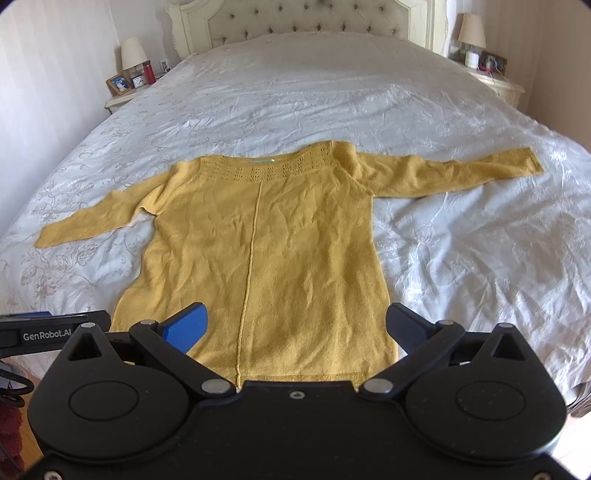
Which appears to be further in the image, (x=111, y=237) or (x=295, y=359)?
(x=111, y=237)

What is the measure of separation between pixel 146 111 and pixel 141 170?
49.9 centimetres

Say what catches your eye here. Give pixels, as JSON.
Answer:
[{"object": "lamp", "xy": [471, 31]}]

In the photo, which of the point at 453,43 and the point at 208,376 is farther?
the point at 453,43

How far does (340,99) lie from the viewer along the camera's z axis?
774mm

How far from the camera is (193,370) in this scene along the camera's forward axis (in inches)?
2.45

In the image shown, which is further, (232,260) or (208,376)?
(232,260)

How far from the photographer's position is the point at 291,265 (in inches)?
15.39

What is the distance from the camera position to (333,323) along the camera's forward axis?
323 millimetres

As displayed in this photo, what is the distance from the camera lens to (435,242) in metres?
0.393

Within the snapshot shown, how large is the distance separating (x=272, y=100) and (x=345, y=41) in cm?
81.7

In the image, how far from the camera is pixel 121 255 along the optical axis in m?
0.435

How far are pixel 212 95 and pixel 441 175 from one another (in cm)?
87.4

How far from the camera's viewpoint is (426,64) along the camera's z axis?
1001 millimetres

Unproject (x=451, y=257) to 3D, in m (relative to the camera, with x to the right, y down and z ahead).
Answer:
(0.228, 0.020, 0.371)

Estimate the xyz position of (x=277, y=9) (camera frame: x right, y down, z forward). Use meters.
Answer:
(-0.138, -1.454, 1.232)

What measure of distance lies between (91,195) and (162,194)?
272 millimetres

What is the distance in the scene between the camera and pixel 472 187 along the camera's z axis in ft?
1.458
